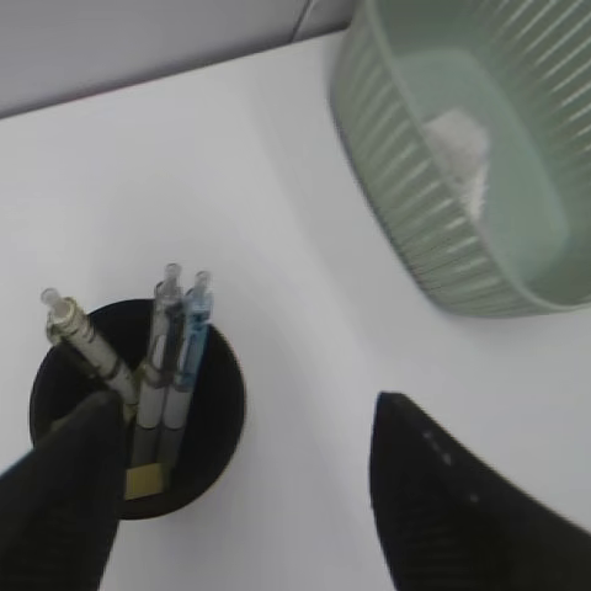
The gap from the gripper tips to the pen at pixel (68, 326) is around 118 mm.
Seen from the wrist camera, the yellow eraser at pixel (144, 479) sits off the gripper axis vertically, at 99 mm down.
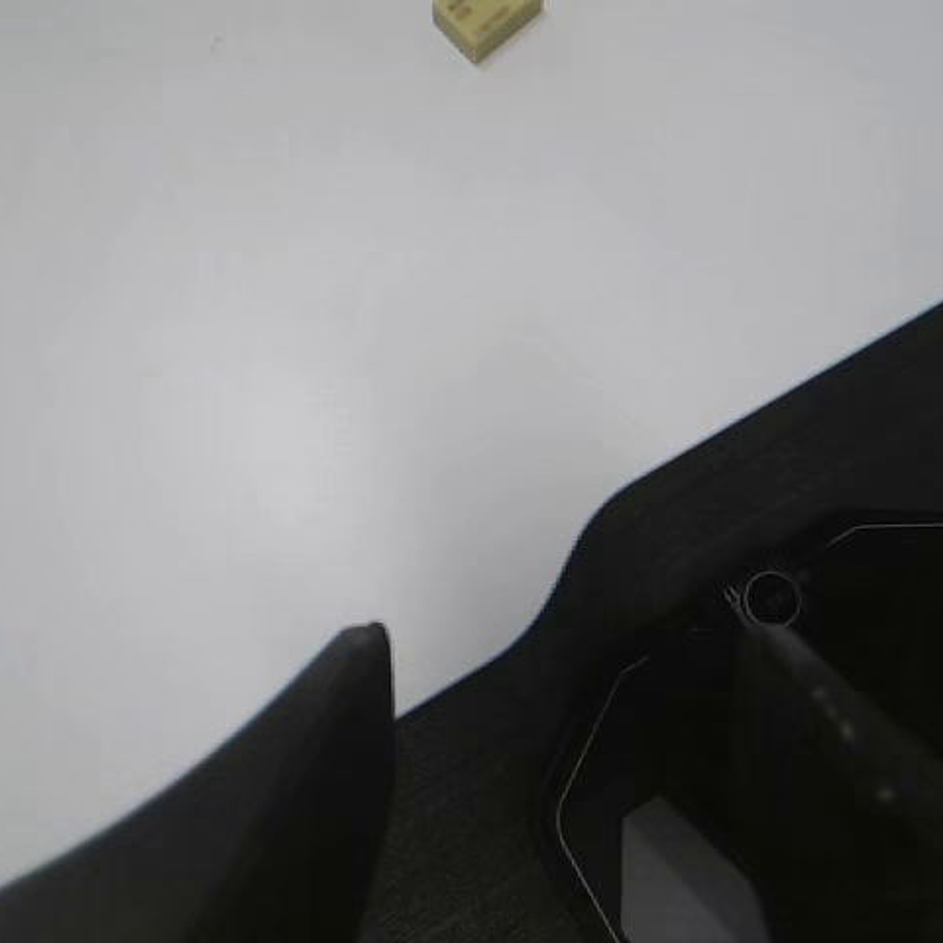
The gap from the gripper tips to the yellow eraser at pixel (482, 28) is around 259 mm.
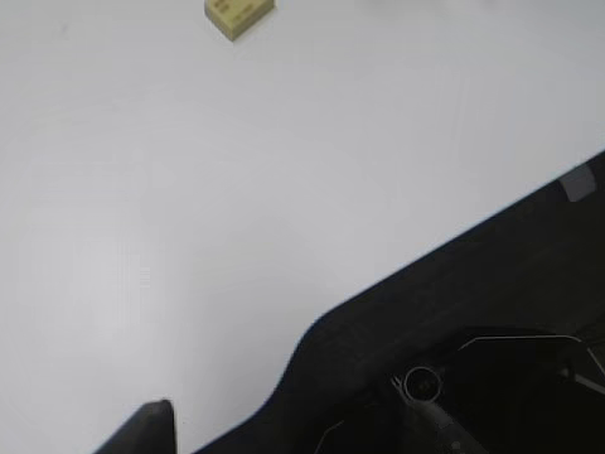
The gap from the gripper tips to the yellow eraser at pixel (236, 24) is around 258 mm.
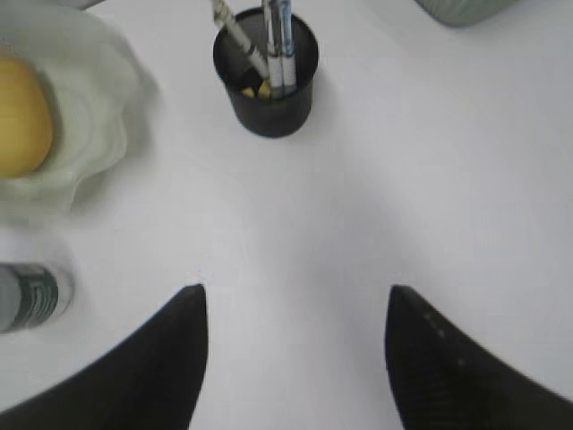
The gap from the gripper tips to the pen at pixel (224, 17) is around 267 mm.
